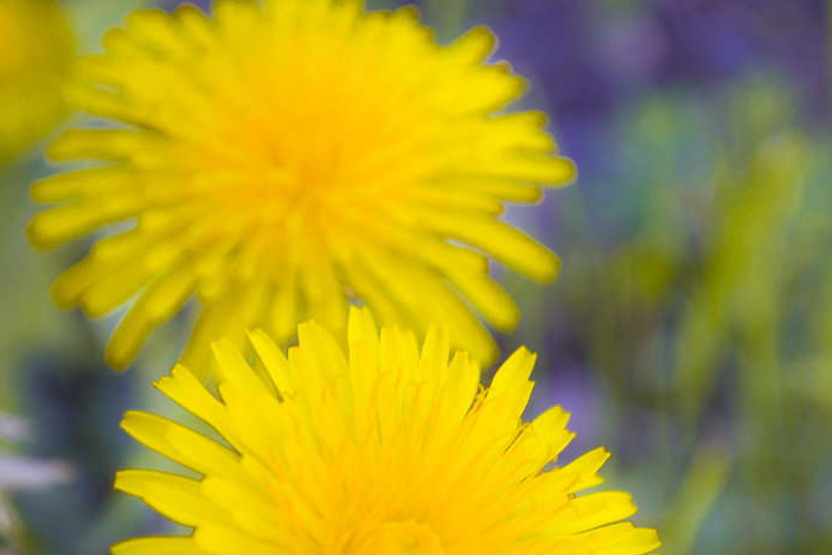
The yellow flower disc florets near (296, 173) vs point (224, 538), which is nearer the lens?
The closer one is point (224, 538).
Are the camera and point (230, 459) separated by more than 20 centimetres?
No
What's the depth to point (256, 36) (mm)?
Around 123 millimetres.
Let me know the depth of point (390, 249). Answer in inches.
The depth is 4.6 inches.
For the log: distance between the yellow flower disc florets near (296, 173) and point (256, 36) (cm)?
1.4 centimetres or so.
